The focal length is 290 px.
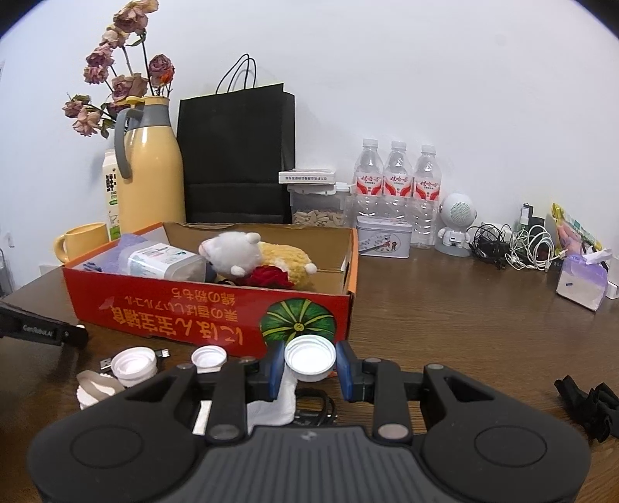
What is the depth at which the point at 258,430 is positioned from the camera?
5.6 centimetres

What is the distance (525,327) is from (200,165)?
0.640m

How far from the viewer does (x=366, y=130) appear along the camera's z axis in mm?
563

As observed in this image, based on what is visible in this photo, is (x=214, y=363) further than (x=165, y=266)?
No

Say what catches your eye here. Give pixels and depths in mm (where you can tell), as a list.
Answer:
- black cloth (588,402)
- red flower (268,277): 287 mm
- tin (382,236): 507 mm
- white round lid (309,355): 121 mm
- small speaker (457,224): 547 mm

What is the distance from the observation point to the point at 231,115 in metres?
0.493

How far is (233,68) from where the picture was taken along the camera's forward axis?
1.771ft

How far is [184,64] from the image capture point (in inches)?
21.31

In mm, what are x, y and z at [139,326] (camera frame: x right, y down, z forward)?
(-169, 47, 246)

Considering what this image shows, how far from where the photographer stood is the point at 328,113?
1.841ft

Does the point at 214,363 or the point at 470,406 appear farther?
the point at 214,363

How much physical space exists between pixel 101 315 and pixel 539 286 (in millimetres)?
672

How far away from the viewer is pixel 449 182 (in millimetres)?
573

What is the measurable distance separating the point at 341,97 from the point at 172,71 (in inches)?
14.21

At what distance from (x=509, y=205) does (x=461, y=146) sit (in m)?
0.189

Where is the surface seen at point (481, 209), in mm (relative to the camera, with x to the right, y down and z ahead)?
(407, -166, 580)

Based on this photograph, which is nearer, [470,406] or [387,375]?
[470,406]

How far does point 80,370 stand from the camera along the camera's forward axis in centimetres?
19.2
